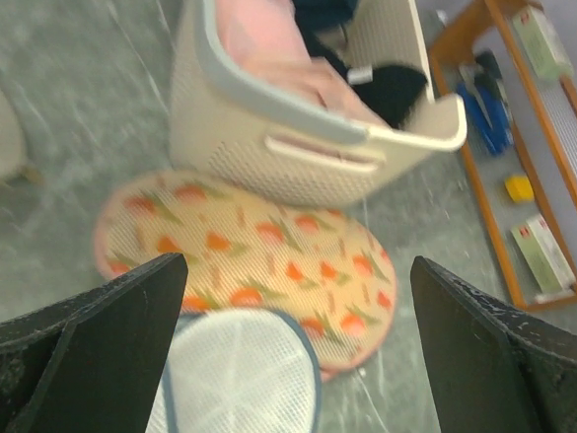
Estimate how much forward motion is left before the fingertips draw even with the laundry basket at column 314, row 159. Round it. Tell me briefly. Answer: Roughly 20 cm.
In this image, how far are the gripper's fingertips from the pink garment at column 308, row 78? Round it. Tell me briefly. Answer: approx 33 cm
